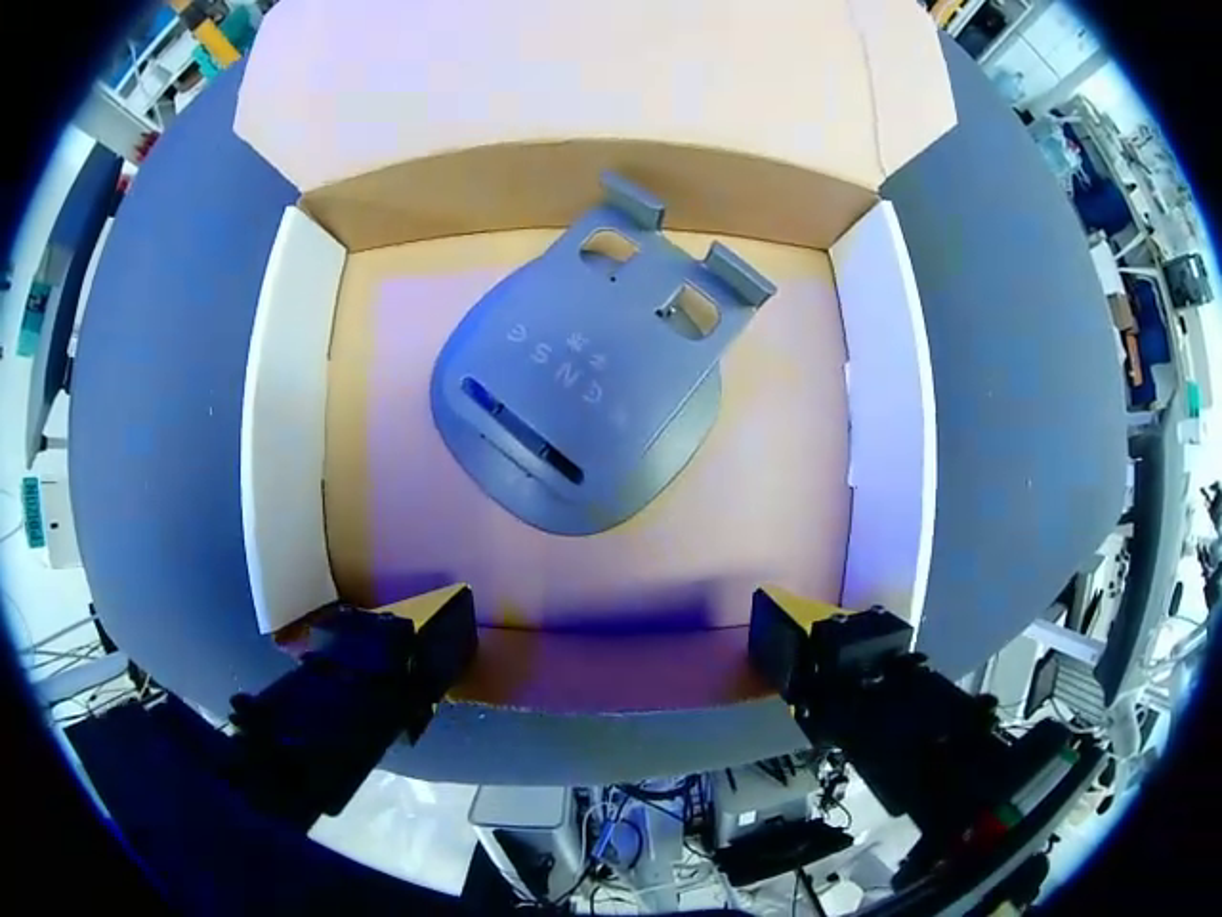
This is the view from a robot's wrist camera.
- How wide does the stand measure? Answer in cm. Roughly is fine.
- 7 cm
